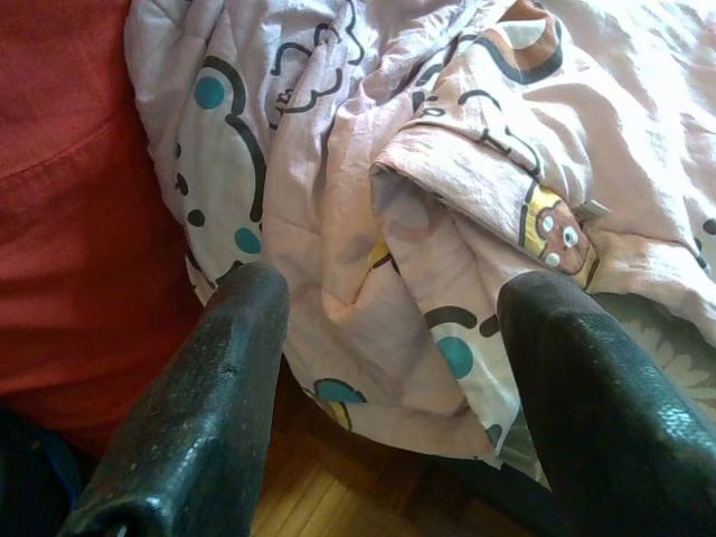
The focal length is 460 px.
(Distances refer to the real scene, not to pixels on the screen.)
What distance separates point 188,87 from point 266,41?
2.69 inches

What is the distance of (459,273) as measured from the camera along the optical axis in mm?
251

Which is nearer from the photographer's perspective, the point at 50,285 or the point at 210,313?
the point at 210,313

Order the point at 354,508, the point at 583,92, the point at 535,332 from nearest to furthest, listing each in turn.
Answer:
1. the point at 535,332
2. the point at 583,92
3. the point at 354,508

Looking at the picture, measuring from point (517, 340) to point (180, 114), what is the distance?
0.324 metres

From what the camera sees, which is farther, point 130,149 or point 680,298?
point 130,149

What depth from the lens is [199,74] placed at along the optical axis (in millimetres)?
320

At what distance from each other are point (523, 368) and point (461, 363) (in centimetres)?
16.9

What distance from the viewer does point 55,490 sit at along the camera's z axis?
39.1 cm

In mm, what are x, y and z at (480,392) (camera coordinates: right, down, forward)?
(67, 69, 254)

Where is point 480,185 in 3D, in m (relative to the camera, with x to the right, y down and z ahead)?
(0.063, -0.045, 0.236)

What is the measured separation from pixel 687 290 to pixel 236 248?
29.9cm

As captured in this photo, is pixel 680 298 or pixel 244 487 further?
pixel 680 298

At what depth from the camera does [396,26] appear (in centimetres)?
33.6

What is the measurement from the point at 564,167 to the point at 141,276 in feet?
1.208

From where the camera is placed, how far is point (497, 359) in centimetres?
25.2

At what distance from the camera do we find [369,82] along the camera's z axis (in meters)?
0.322

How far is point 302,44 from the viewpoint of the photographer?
0.319 metres

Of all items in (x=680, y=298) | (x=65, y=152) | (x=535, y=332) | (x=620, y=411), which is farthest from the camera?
(x=65, y=152)

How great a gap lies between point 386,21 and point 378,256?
19.3 centimetres

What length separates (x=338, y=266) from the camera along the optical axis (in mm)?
283

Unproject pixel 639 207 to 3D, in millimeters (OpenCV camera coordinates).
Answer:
(156, -35, 249)

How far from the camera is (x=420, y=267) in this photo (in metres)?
0.256
